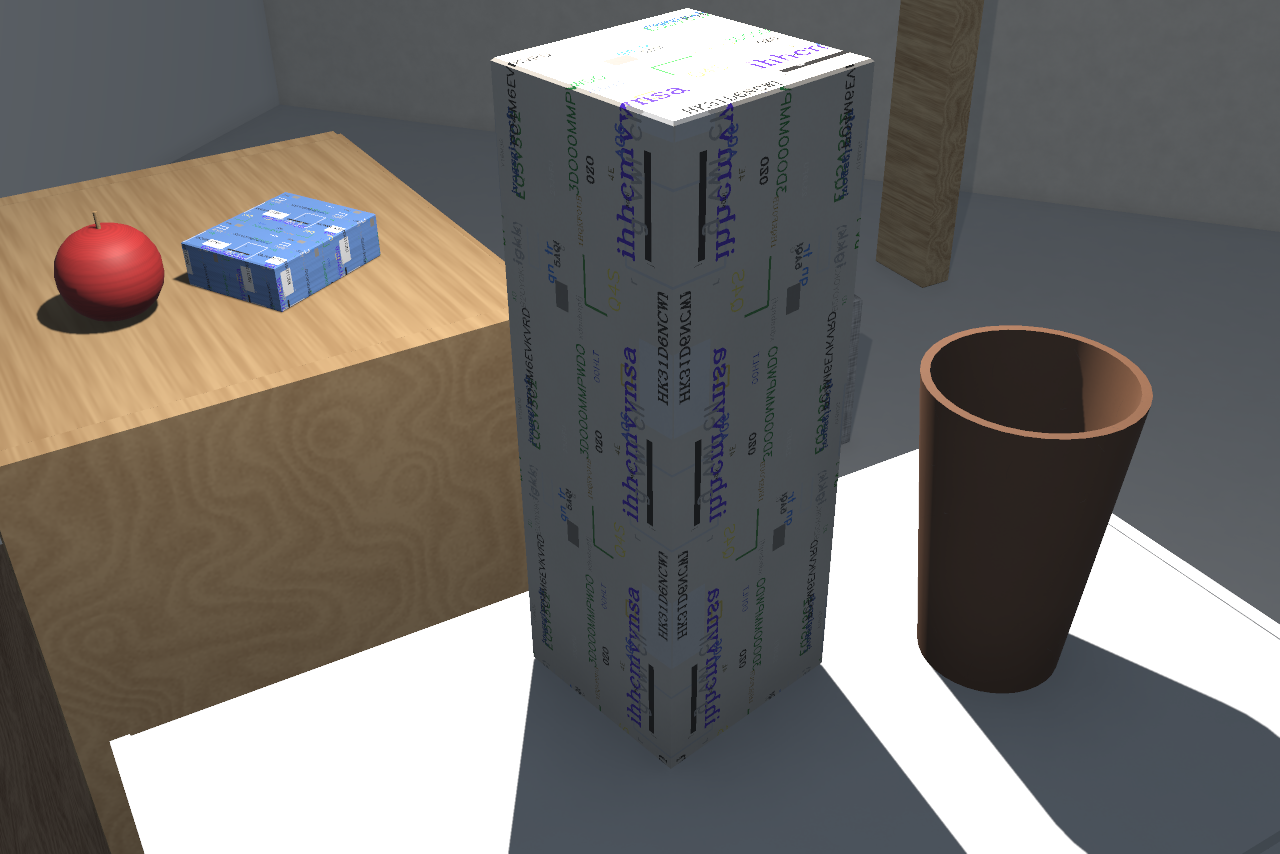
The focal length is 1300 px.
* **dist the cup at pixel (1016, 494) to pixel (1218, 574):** 95.2 inches
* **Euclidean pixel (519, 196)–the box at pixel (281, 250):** 18.2 inches
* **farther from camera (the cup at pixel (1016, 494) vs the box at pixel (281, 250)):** The box
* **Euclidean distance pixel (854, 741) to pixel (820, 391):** 4.6 inches
